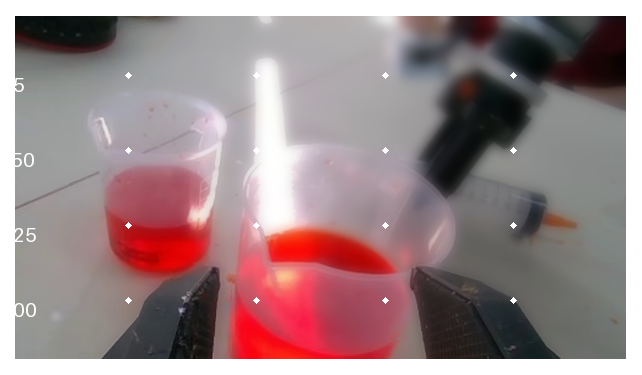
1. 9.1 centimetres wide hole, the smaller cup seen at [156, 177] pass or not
Yes
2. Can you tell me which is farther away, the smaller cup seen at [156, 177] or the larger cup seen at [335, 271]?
The smaller cup
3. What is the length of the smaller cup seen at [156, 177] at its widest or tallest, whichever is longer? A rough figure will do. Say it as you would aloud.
Eleven centimetres
